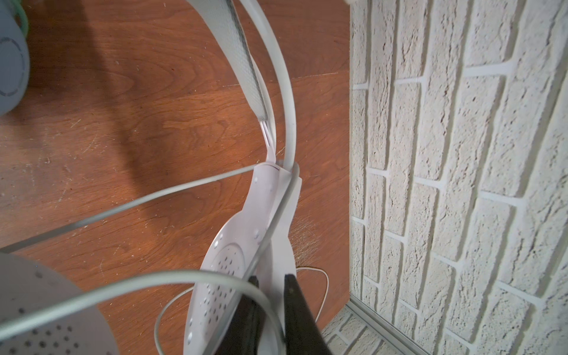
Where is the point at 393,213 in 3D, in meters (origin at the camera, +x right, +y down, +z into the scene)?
(0.275, 0.086, 0.451)

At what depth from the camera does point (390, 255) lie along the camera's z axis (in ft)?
1.612

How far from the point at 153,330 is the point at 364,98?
0.515 metres

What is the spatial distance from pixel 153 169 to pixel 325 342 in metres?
0.231

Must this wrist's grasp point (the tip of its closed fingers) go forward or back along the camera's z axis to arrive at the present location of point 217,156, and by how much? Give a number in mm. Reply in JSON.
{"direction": "forward", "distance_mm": 173}

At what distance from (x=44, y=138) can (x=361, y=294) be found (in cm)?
74.5

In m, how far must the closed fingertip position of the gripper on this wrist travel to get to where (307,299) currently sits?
0.442

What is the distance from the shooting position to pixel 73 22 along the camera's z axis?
6.65 inches

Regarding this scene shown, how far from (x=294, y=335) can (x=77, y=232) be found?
9.54 inches

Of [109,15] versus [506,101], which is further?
[506,101]

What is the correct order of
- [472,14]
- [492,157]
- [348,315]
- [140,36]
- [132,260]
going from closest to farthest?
[140,36] < [132,260] < [472,14] < [492,157] < [348,315]

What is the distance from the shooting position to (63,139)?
180 millimetres

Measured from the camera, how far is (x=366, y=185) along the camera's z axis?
0.481 meters

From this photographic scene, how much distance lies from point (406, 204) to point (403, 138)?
0.439 ft

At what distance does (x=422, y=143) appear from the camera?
36.7cm

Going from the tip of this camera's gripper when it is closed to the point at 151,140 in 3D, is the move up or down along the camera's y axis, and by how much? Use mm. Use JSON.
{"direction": "up", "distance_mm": 84}

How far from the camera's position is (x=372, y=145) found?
1.444 feet

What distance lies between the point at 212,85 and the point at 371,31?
1.065ft

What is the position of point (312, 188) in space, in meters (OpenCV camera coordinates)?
(0.079, 0.027, 0.394)

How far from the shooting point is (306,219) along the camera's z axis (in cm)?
40.4

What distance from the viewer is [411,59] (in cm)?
34.1

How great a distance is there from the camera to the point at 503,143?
0.949 ft

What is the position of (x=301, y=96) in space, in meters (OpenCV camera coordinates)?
(0.049, -0.119, 0.331)

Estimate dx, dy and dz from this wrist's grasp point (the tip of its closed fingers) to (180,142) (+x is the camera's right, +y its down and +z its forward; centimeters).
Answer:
(-10.7, -8.5, 14.3)

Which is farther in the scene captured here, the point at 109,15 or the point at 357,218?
the point at 357,218

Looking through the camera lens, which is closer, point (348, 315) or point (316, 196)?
point (316, 196)

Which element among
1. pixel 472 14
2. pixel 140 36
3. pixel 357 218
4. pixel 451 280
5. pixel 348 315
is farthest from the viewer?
pixel 348 315
